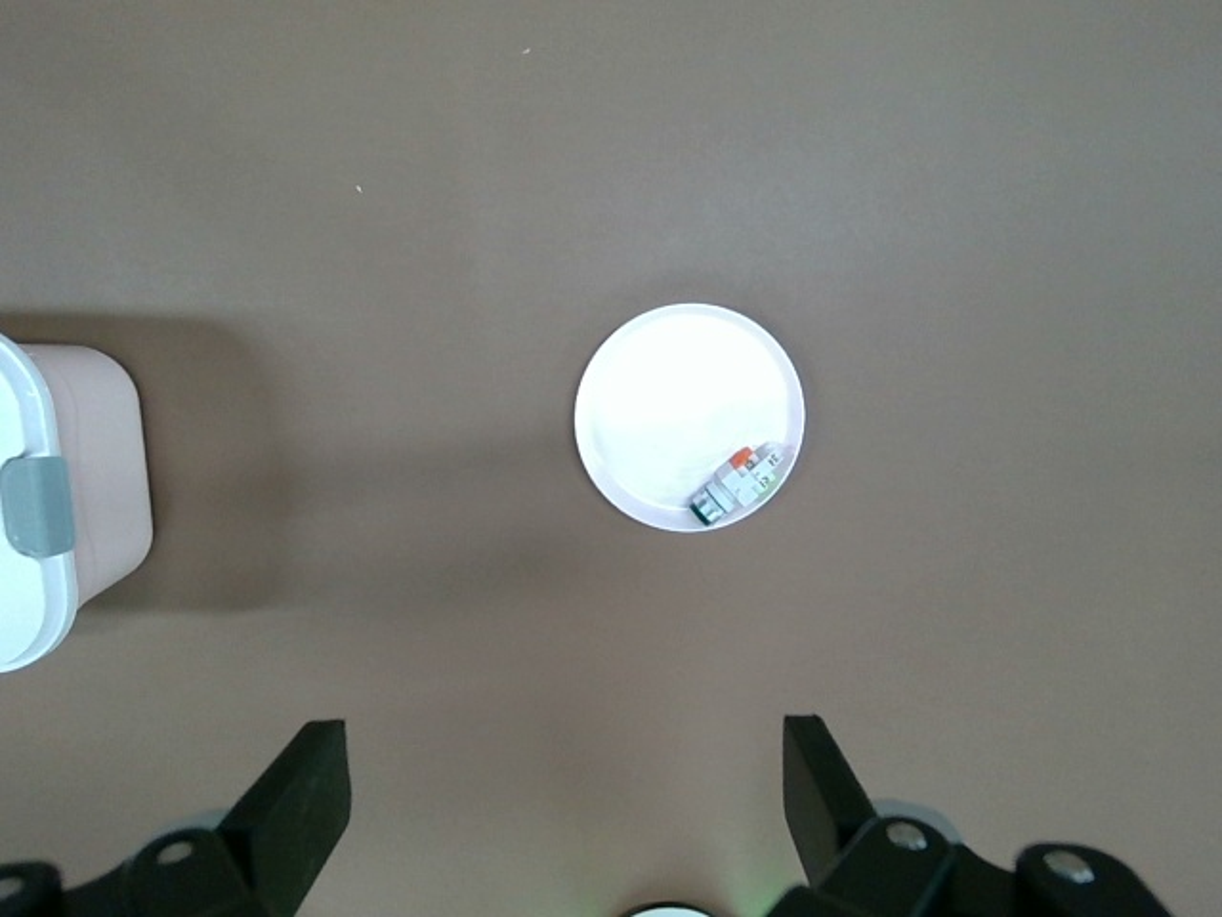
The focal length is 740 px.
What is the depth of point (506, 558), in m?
0.635
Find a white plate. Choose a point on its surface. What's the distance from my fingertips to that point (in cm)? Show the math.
Where the fingertips would meet: at (566, 730), depth ≈ 16.4 cm
White plate: at (690, 386), depth ≈ 60.1 cm
Ahead = object depth − fingertip depth = 60.1 − 16.4 = 43.7 cm
Right of the fingertips ≈ 7.1 cm
Down from the fingertips ≈ -12.0 cm
Total distance = √(ahead² + right² + down²) = √(43.7² + 7.1² + (-12.0)²) = 45.9 cm
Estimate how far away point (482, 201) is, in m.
0.581
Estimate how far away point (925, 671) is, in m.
0.651
